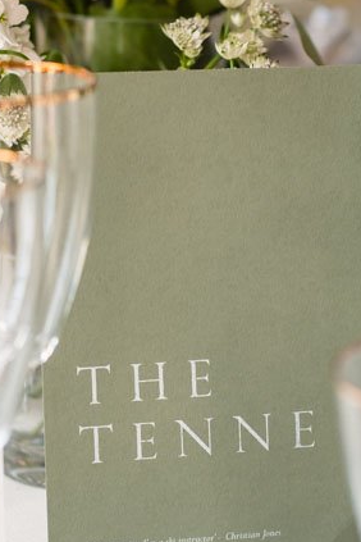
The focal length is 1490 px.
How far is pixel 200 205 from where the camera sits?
0.87 metres

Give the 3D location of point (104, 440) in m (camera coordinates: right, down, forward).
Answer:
(-0.04, 0.10, 0.89)

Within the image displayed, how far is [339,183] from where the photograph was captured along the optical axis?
885 mm

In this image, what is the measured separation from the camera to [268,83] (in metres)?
0.87

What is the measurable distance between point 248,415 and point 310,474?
5 centimetres

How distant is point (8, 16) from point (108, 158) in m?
0.13

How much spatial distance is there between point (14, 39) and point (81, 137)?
0.26 meters

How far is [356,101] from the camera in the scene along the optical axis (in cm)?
88

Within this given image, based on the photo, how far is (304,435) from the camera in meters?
0.90

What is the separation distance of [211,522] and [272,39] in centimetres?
30

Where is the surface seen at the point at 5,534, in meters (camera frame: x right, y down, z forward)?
(-0.11, 0.17, 0.95)

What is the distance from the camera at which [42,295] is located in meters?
0.70

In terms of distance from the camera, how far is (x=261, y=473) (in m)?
0.90

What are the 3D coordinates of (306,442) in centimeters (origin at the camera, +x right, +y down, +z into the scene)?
(8, 10, 90)

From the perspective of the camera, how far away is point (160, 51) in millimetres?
1106

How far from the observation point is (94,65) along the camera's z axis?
112cm

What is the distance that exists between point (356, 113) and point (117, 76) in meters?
0.14

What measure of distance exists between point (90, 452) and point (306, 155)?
8.5 inches
